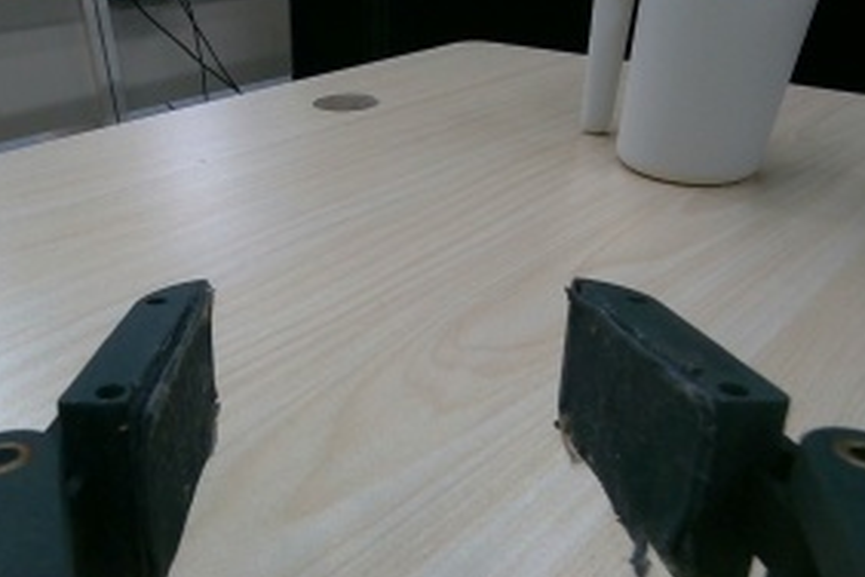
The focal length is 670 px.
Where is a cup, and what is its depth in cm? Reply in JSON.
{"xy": [722, 26], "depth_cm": 28.8}
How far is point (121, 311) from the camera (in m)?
0.247
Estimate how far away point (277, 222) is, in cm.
31.1
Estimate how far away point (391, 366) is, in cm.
21.3
